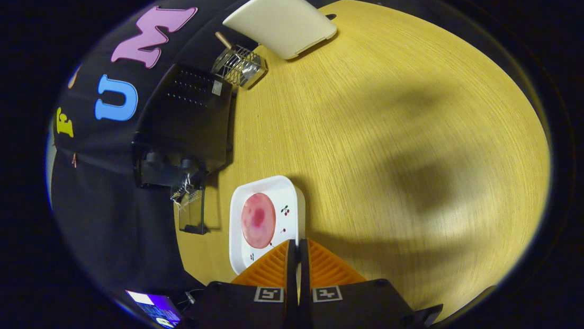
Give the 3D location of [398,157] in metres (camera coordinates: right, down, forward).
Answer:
(0.092, -0.008, 0.131)

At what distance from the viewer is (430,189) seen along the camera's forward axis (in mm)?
107

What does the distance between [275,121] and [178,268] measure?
1.261 metres

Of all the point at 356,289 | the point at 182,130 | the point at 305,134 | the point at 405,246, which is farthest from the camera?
the point at 182,130

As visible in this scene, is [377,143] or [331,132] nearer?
[377,143]

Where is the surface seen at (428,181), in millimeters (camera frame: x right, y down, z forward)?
(111, 15, 109)

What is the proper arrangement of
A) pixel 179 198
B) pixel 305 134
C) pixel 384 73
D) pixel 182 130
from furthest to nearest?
pixel 179 198
pixel 182 130
pixel 305 134
pixel 384 73

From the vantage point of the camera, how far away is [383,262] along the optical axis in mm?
118

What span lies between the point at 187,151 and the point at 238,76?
214 mm

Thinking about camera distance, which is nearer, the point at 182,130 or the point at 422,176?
the point at 422,176

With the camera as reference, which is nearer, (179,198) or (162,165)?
(162,165)

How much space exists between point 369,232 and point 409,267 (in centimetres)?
5.9

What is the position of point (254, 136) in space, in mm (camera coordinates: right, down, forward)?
(-63, -53, 282)

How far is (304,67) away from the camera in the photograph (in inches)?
9.18

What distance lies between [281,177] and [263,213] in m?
0.063

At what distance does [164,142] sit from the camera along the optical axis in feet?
0.709

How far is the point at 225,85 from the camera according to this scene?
14.14 inches

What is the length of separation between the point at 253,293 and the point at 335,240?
11.9 cm

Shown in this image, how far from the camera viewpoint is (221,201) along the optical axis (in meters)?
0.333

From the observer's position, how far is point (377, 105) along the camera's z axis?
0.150 meters

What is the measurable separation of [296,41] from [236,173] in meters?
0.279

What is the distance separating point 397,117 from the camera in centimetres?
13.5

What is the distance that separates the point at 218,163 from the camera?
307mm
